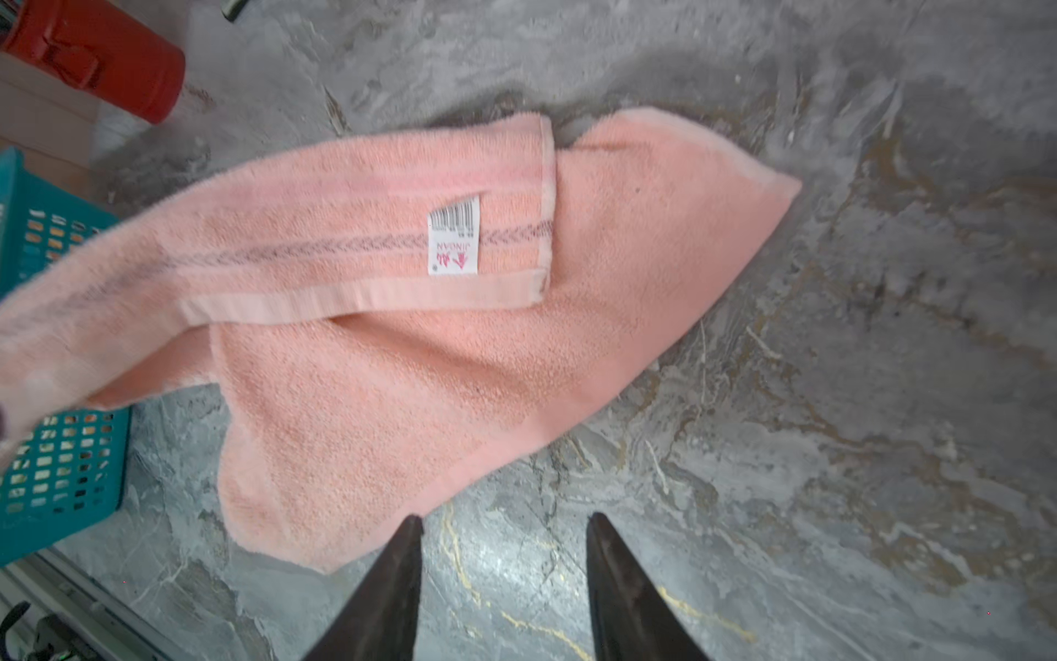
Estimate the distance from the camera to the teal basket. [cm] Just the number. 34.9
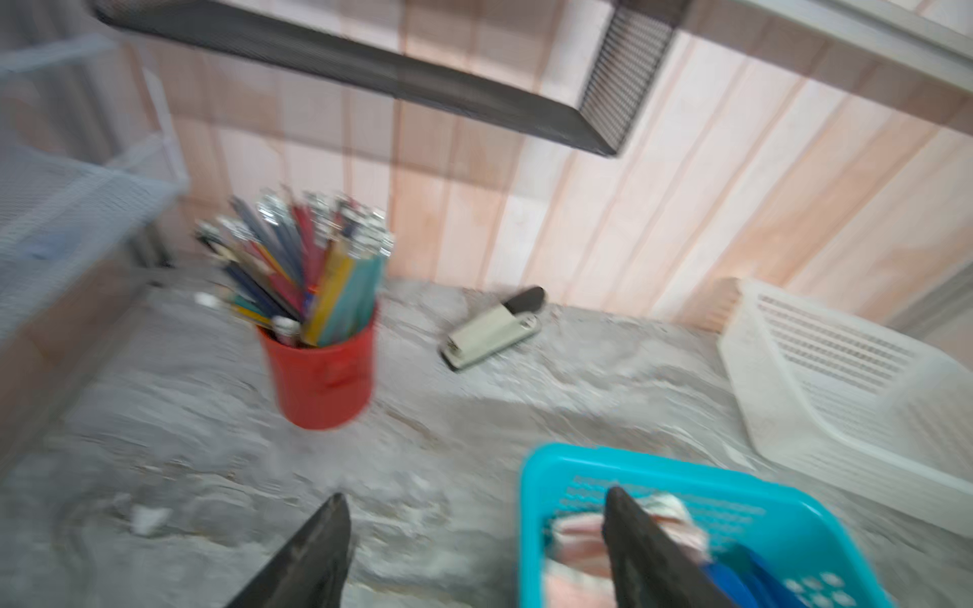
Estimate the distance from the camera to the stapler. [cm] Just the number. 41.4
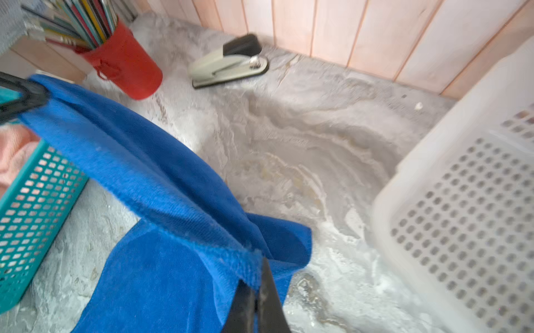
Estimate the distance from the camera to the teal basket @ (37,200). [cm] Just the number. 29.3
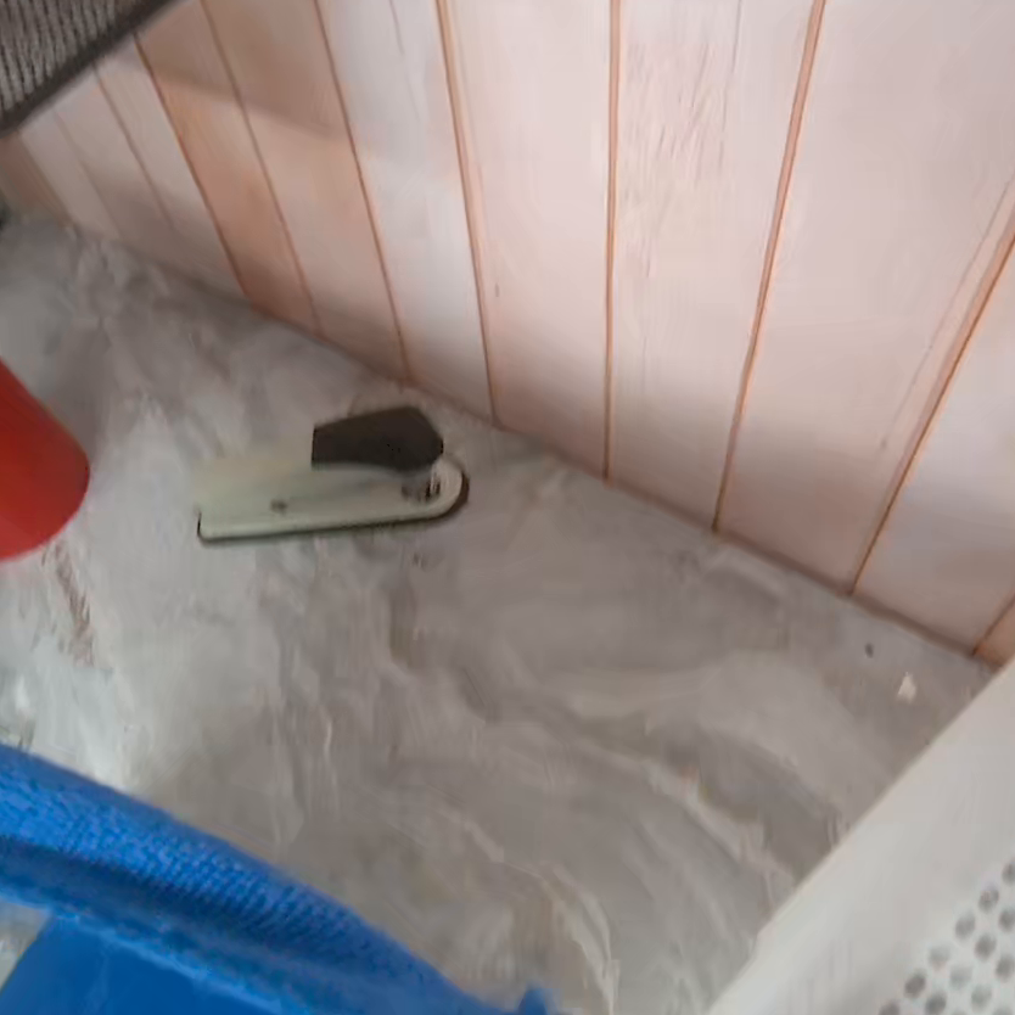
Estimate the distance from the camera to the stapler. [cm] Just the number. 43.2
